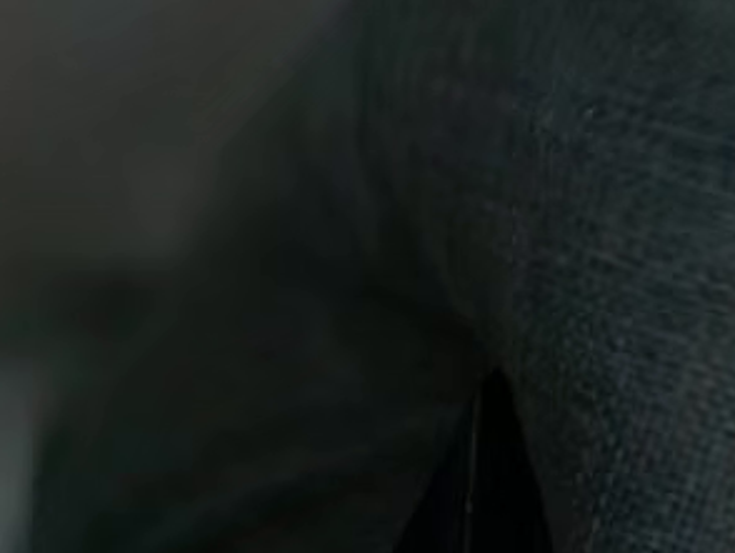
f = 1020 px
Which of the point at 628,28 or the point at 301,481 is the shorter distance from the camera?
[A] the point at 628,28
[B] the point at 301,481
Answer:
A
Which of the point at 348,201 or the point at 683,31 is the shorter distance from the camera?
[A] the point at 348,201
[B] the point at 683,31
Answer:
B
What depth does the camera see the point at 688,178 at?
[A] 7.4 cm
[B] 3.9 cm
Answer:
A
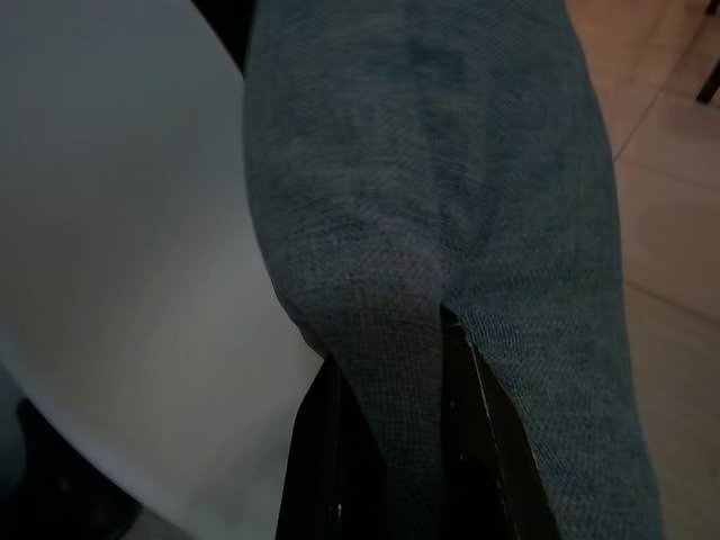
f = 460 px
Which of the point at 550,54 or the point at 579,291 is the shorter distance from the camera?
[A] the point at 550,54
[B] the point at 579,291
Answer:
B
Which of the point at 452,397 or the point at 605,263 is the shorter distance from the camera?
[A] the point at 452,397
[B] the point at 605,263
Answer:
A
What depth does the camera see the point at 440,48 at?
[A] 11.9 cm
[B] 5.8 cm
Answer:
A
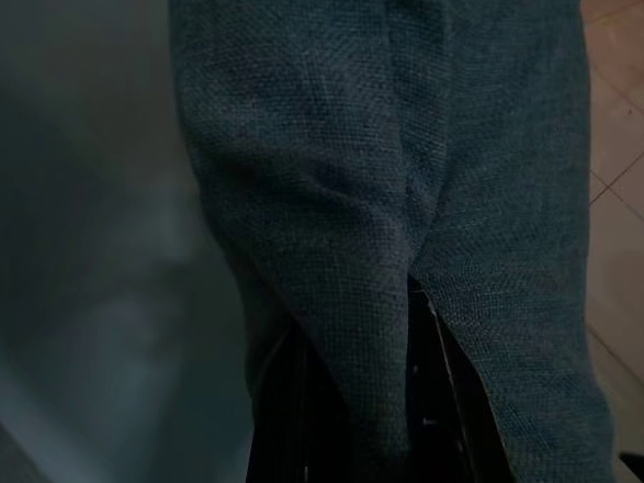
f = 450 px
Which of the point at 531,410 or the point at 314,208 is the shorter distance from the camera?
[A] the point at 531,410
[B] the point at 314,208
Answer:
B
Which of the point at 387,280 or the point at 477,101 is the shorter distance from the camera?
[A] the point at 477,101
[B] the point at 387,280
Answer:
B
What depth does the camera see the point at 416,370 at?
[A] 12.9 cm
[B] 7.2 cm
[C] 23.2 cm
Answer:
B
